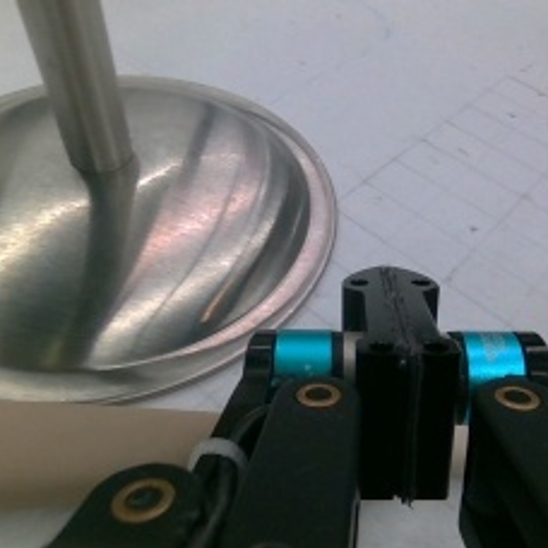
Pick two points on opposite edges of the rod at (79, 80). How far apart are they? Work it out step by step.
True size ≈ 1.8 cm
Edge pixels: (47, 91), (114, 70)
Size in pixels = √((114 − 47)² + (91 − 70)²) = 70 px
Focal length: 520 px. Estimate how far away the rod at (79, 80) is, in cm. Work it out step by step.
Distance = focal length × true size / size in pixels = 520 × 1.8 / 70 = 13.4 cm
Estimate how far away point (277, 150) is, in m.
0.20
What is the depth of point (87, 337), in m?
0.14
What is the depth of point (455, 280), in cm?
17.1
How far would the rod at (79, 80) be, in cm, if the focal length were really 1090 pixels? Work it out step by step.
Distance = focal length × true size / size in pixels = 1090 × 1.8 / 70 = 28.0 cm
